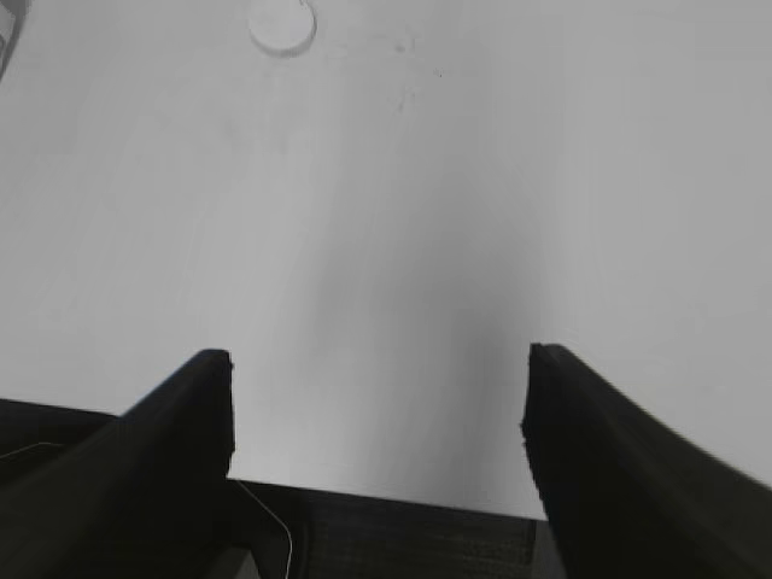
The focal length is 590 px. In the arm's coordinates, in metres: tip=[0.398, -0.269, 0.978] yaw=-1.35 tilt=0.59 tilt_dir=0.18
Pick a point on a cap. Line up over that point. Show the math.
Cap: pixel (282, 24)
Spot straight below the gripper: (365, 373)
Gap right in the image ≈ -0.050 m
Gap up in the image ≈ 0.207 m
Image right, in the arm's axes = (cos(yaw), sin(yaw)) = (cos(-1.35), sin(-1.35)) = (0.219, -0.976)
Image up, in the arm's axes = (-sin(yaw), cos(yaw)) = (0.976, 0.219)
Move = gap right × image right + gap up × image up = -0.050 × (0.219, -0.976) + 0.207 × (0.976, 0.219) = (0.191, 0.094) m
Goal = tip + move = (0.398, -0.269) + (0.191, 0.094) = (0.589, -0.175) m
Distance to move = √(0.191² + 0.094²) = 0.213 m
Already lined up (within 0.02 m)? 0.213 ≥ 0.02, so no
